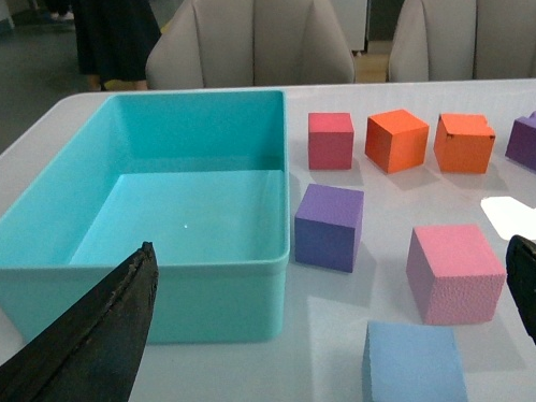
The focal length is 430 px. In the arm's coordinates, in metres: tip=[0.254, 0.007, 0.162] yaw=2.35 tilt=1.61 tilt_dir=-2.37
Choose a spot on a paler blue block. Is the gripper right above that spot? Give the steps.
Paler blue block: at (409, 361)
Going straight down, the gripper lands: below the image
Gap right in the image ≈ 0.080 m
Gap up in the image ≈ 0.102 m
Image right, in the arm's axes = (cos(yaw), sin(yaw)) = (cos(2.35), sin(2.35)) = (-0.703, 0.711)
Image up, in the arm's axes = (-sin(yaw), cos(yaw)) = (-0.711, -0.703)
Move = gap right * image right + gap up * image up = 0.080 * (-0.703, 0.711) + 0.102 * (-0.711, -0.703) = (-0.129, -0.015) m
Goal = tip + move = (0.254, 0.007) + (-0.129, -0.015) = (0.125, -0.008) m
Length of the move = sqrt((-0.129)^2 + (-0.015)^2) = 0.130 m
Lined up (within 0.02 m)? 0.130 >= 0.02, so no
